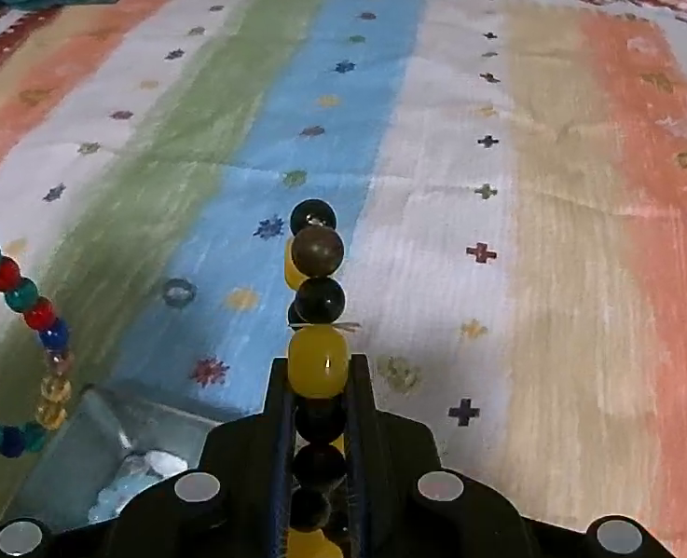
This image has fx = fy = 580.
<question>When you look at this photo, can you tell me which of the two, pixel [656, 520] or pixel [299, 48], is positioned farther away from the camera that took it? Reply in plain English.</question>
<answer>Pixel [299, 48] is further away.</answer>
<question>How far into the scene is pixel [505, 529], counting from the camera? Reply in plain English.</question>
<answer>Estimated at 71mm.</answer>
<question>Which is at less depth: pixel [154, 98] or pixel [680, 280]? Reply in plain English.</question>
<answer>The closer one is pixel [680, 280].</answer>
<question>farther from camera: pixel [384, 478] than pixel [614, 379]? Reply YES or NO.</question>
<answer>NO</answer>
<question>how far is it pixel [299, 48] to pixel [680, 280]
Reply in plain English.</question>
<answer>That's roughly 427mm.</answer>
